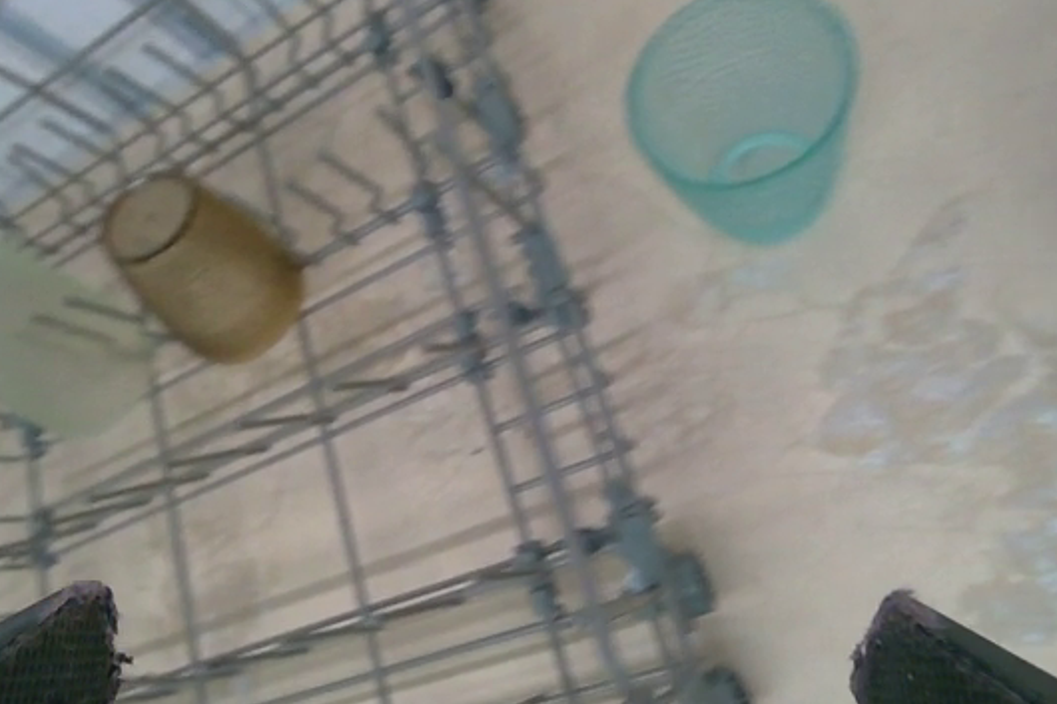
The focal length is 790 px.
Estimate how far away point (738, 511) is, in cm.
33.5
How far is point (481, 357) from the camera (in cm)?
36.3
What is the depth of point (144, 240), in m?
0.340
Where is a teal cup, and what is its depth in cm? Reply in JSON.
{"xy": [744, 104], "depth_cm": 33.5}
